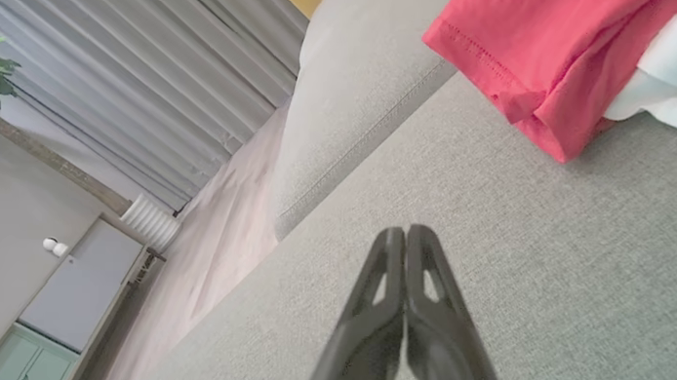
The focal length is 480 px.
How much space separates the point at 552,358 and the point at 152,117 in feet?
13.934

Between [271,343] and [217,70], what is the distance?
149.92 inches

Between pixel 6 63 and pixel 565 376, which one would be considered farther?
pixel 6 63

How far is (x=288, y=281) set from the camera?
38.8 cm

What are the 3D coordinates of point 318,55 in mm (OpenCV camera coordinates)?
(-49, -351, 1277)

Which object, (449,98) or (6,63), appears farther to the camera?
(6,63)

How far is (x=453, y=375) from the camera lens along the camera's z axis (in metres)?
0.066

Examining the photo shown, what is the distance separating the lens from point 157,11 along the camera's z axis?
3.709m

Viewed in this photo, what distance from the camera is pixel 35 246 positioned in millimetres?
3105

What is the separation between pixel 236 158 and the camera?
396.7 cm

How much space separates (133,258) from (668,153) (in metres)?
3.282

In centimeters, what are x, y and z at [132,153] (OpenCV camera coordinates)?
(-168.6, -29.9, 421.5)

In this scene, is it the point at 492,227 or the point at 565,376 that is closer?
the point at 565,376

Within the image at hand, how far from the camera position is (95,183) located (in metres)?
3.538

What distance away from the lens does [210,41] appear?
12.475ft

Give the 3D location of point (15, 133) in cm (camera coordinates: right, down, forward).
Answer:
(-207.0, -35.9, 335.0)

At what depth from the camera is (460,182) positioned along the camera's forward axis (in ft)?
0.927

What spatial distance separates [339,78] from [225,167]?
3.301m

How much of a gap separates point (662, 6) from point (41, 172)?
400.3 cm

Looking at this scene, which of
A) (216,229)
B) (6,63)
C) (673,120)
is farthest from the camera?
(6,63)

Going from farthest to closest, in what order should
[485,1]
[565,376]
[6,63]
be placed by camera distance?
1. [6,63]
2. [485,1]
3. [565,376]

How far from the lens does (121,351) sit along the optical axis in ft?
8.437

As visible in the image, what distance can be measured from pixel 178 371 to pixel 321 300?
0.735ft
